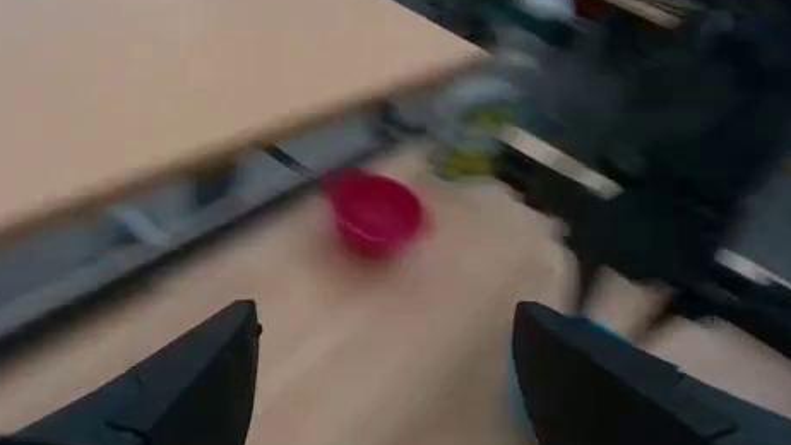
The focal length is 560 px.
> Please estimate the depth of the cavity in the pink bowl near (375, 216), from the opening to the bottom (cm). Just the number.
3.7
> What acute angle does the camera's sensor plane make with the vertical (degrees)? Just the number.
37
